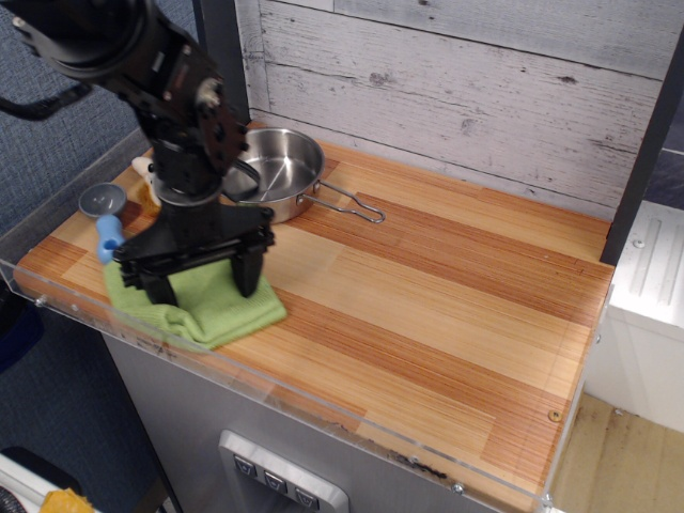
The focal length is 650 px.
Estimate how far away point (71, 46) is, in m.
0.246
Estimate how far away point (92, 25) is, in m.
0.227
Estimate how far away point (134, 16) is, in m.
0.243
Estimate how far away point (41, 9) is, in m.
0.219
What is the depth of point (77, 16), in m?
0.220
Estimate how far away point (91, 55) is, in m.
0.244
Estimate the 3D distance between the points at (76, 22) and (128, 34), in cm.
2.1
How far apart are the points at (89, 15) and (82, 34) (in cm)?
1.4
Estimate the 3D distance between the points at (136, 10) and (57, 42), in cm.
3.3
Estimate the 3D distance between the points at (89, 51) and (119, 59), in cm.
1.1
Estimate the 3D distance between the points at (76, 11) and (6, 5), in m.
0.025
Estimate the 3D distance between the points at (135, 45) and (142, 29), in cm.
0.7
